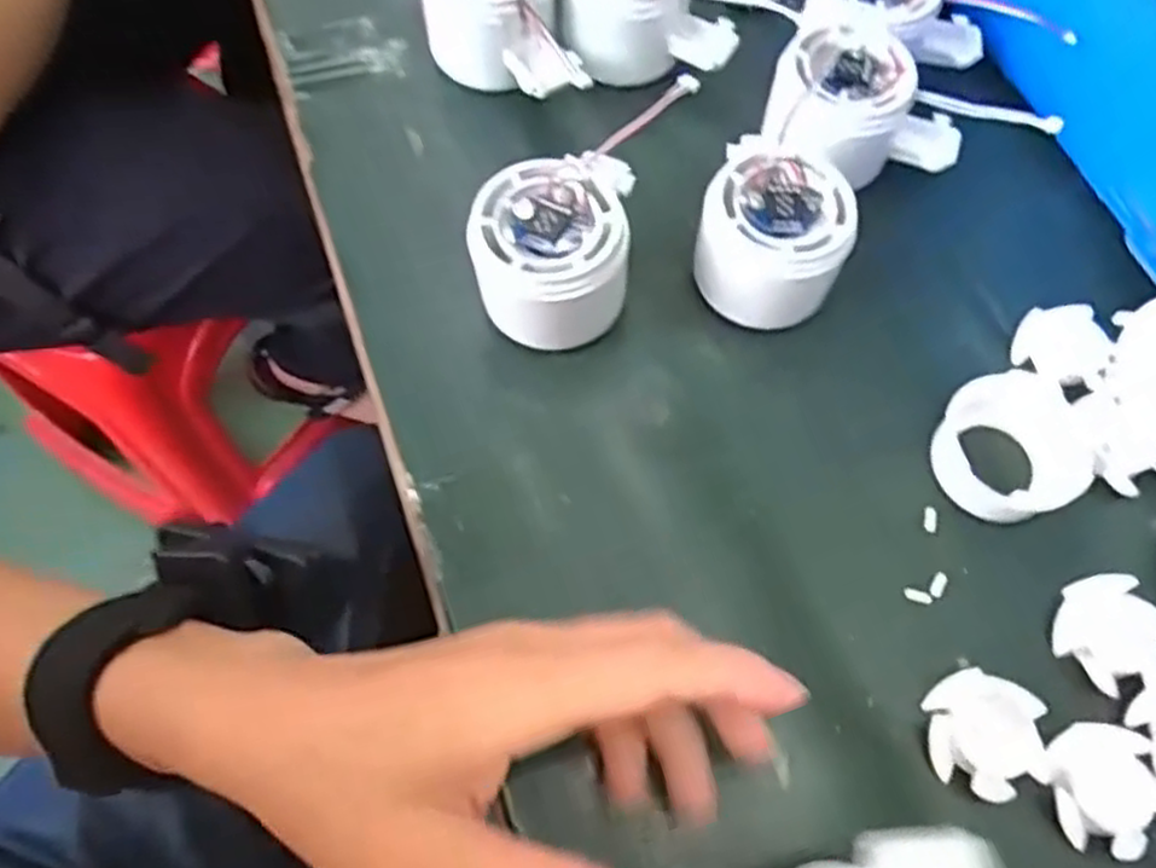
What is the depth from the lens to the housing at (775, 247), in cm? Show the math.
Opposite edges: (766, 142), (766, 332)
True size across the view ≈ 7.8 cm
Apparent size = 332 - 142 = 190 px
Focal length ≈ 850 px
Depth = focal length × true size / apparent size = 850 × 7.8 / 190 = 34.9 cm
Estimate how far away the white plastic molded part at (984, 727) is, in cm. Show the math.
Opposite edges: (980, 669), (980, 799)
True size across the view ≈ 4.4 cm
Apparent size = 799 - 669 = 130 px
Depth = focal length × true size / apparent size = 850 × 4.4 / 130 = 28.8 cm
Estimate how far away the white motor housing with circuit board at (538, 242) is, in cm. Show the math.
Opposite edges: (550, 158), (550, 352)
True size across the view ≈ 7.7 cm
Apparent size = 352 - 158 = 194 px
Depth = focal length × true size / apparent size = 850 × 7.7 / 194 = 33.7 cm
